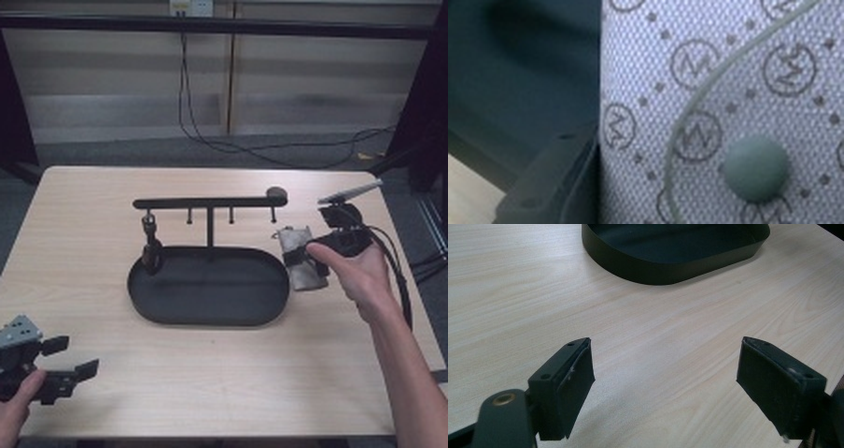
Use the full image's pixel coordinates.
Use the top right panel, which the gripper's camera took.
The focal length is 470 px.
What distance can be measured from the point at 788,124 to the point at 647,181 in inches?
0.98

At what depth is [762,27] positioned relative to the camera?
0.234 feet

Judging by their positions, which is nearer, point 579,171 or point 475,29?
point 579,171

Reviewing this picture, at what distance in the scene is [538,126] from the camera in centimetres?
28.0

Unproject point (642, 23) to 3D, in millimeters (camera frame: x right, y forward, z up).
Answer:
(0, 76, 14)

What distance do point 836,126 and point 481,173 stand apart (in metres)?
0.226

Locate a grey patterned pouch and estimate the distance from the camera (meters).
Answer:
(773,159), 0.072 meters

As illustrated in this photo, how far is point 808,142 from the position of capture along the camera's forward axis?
0.072 meters

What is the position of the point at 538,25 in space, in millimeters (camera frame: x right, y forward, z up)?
(-63, 294, 52)

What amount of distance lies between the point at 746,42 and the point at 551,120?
216 millimetres

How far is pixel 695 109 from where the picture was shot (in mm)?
75

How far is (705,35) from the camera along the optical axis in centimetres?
7.3

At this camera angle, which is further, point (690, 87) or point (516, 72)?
point (516, 72)

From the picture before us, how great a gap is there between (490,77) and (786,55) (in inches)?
10.34

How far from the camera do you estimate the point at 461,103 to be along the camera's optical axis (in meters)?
0.313

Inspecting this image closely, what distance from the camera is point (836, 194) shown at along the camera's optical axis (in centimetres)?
7.3

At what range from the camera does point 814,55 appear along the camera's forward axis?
0.070m

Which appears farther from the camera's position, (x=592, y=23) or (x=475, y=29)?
(x=475, y=29)
